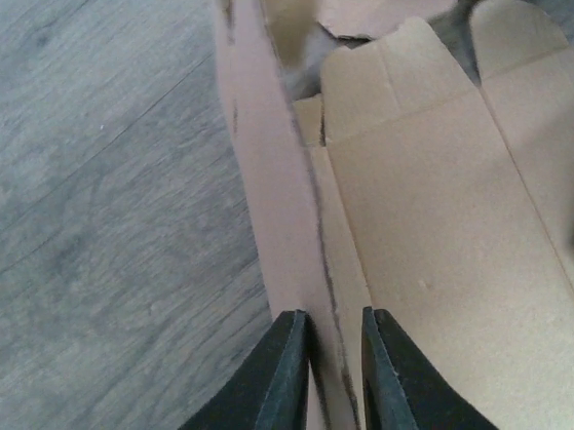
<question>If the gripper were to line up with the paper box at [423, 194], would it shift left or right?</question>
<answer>right</answer>
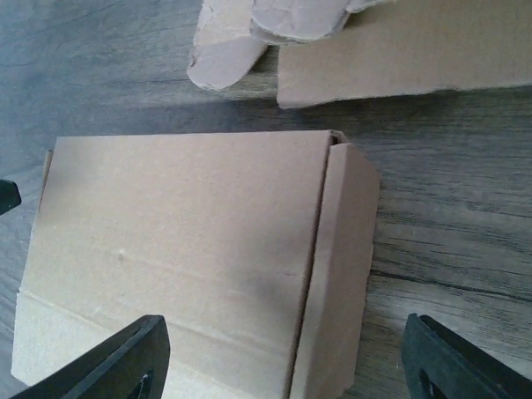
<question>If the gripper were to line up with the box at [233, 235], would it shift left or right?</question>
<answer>left</answer>
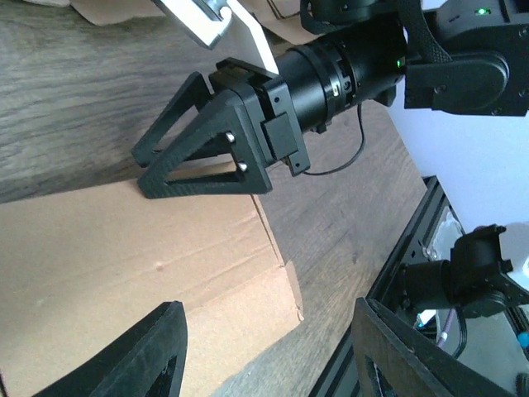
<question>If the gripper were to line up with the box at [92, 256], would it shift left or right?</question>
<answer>left</answer>
